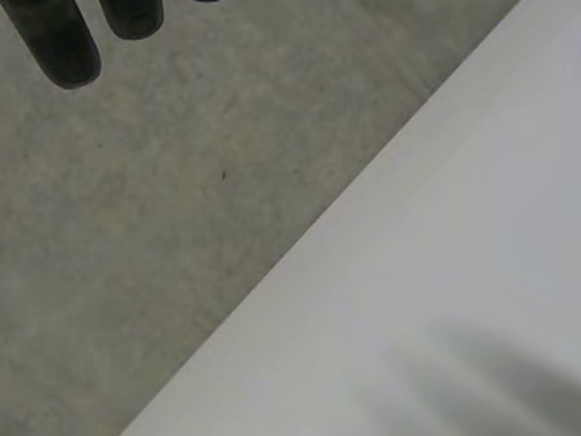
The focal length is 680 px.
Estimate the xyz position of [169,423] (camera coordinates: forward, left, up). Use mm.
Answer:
(598, 106, -181)

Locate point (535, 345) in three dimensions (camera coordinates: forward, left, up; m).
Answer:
(0.296, -0.111, -0.058)

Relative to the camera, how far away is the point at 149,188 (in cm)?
66.5

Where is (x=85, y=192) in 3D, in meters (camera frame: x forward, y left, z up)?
(0.653, 0.192, 0.024)

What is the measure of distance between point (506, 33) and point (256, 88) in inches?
10.09

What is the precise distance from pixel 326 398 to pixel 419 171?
237mm

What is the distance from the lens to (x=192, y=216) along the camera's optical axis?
2.220 feet

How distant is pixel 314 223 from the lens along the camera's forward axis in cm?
69.8

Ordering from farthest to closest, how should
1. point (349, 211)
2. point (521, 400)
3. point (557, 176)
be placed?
point (349, 211) → point (557, 176) → point (521, 400)

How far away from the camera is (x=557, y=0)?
0.624 m

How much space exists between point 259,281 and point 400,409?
0.367 metres

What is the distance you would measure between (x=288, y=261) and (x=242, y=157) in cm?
11.2

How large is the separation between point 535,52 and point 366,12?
19.0cm

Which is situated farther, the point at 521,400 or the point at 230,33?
the point at 230,33

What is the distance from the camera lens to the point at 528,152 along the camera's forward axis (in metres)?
0.442

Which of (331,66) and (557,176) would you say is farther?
(331,66)

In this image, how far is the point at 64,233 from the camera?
65.3 cm

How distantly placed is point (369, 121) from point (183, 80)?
0.628 feet

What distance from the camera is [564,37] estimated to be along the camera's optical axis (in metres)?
0.542

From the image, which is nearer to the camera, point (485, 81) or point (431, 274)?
point (431, 274)

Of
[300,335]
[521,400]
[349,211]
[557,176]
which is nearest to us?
[521,400]

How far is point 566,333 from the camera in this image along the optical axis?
0.937 feet

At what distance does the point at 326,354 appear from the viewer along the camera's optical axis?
45.4cm
